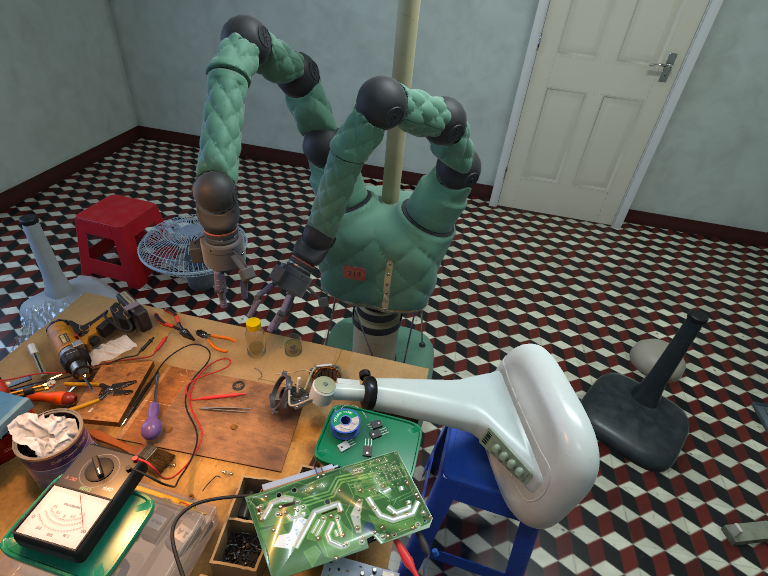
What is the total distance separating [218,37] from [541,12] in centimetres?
207.7

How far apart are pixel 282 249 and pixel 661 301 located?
2.125m

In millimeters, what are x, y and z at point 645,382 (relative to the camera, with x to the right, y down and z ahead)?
(1048, 379, 1866)

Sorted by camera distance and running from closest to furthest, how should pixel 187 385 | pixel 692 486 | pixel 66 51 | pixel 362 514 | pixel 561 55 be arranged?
pixel 362 514 < pixel 187 385 < pixel 692 486 < pixel 561 55 < pixel 66 51

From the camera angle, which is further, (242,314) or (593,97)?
(593,97)

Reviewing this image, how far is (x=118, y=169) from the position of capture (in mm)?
3271

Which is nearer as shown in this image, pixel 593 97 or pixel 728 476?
pixel 728 476

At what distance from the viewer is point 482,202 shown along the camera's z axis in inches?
131.14

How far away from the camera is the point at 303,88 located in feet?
3.669

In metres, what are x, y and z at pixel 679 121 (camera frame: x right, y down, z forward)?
(1.800, -1.014, 2.836)

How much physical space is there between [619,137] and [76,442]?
10.177 feet

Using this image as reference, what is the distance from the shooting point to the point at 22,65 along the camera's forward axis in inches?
105.25

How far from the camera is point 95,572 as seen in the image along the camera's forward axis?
61.0 cm

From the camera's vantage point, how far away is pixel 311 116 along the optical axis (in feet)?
3.811

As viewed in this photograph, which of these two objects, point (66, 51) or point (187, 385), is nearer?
point (187, 385)

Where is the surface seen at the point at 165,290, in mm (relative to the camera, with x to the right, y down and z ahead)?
(-1074, 12, 2289)

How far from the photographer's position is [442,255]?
131.1 centimetres

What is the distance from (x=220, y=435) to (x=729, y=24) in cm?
320.2

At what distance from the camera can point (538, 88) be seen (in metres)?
2.804

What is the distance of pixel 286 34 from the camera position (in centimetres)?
304.0

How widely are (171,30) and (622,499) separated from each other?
12.241ft

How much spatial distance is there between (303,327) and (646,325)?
1.731 metres

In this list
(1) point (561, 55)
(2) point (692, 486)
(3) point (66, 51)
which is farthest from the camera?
(3) point (66, 51)
